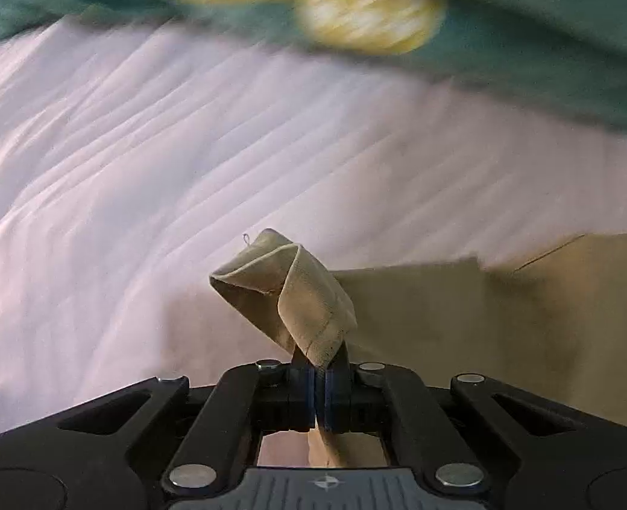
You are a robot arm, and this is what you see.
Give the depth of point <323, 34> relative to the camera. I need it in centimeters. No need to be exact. 29
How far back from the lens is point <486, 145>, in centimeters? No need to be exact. 29
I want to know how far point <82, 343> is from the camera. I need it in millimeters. 232
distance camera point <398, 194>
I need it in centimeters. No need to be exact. 27
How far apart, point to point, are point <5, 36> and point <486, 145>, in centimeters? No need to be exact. 49
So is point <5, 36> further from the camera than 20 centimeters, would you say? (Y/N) Y.
